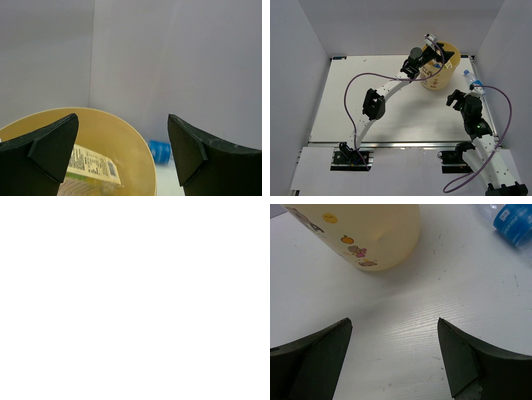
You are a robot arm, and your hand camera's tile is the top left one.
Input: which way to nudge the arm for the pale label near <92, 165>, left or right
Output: Should be left.
